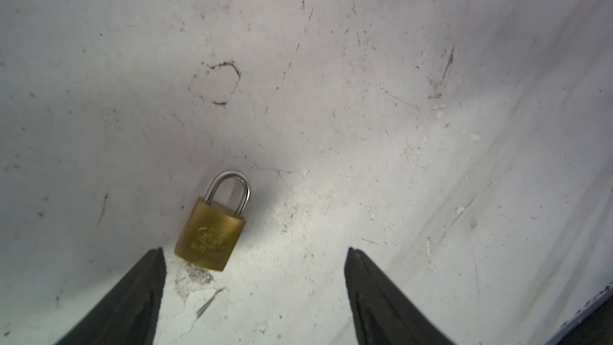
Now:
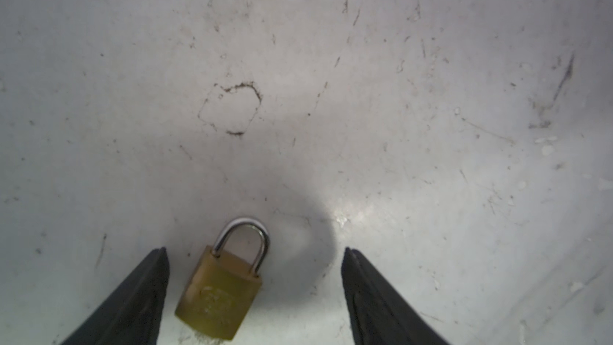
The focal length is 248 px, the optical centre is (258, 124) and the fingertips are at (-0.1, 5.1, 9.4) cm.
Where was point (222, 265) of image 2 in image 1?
[214, 209]
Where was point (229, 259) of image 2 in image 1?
[219, 206]
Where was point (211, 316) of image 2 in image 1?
[206, 251]
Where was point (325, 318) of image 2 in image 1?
[293, 250]
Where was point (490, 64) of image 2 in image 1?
[402, 52]
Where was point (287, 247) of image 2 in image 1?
[263, 195]
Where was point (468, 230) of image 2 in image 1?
[392, 174]
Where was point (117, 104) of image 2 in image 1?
[116, 78]
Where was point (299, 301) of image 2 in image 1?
[274, 238]
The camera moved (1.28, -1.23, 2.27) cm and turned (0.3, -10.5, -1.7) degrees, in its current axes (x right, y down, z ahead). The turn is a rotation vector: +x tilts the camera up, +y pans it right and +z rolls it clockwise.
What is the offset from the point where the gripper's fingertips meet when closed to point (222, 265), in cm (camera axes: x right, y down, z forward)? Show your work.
Same point in image 1: (214, 209)
Lens distortion: small
Corrected for the turn = (214, 209) rotated by (-0.3, 10.5, 1.7) degrees = (257, 208)
Disparity in y = 208 - 265 = -57 px
Pixels from centre = 208 - 124 = 84 px
Depth = (focal length * move down - pixels from centre * move ahead) / disparity = (248 * (-1.23) - 84 * 2.27) / (-57) = (-305.04 - 190.68) / (-57) = -495.72 / (-57) = 8.7 cm
Right of the camera ≈ -1.2 cm
Down from the camera ≈ 4.6 cm
Offset = (right, down, depth) - fingertips = (-1.2, 4.6, 8.7) - (-0.1, 5.1, 9.4) = (-1.1, -0.5, -0.7) cm
Between the fingers? yes
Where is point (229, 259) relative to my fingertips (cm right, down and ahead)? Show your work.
Same point in image 1: (219, 206)
Lens distortion: small
Corrected for the turn = (219, 206) rotated by (-0.3, 10.5, 1.7) degrees = (262, 206)
Disparity in y = 206 - 259 = -53 px
Pixels from centre = 206 - 124 = 82 px
Depth = (focal length * move down - pixels from centre * move ahead) / disparity = (248 * (-1.23) - 82 * 2.27) / (-53) = (-305.04 - 186.14) / (-53) = -491.18 / (-53) = 9.3 cm
Right of the camera ≈ -1.1 cm
Down from the camera ≈ 4.7 cm
Offset = (right, down, depth) - fingertips = (-1.1, 4.7, 9.3) - (-0.1, 5.1, 9.4) = (-1.0, -0.4, -0.1) cm
Between the fingers? yes
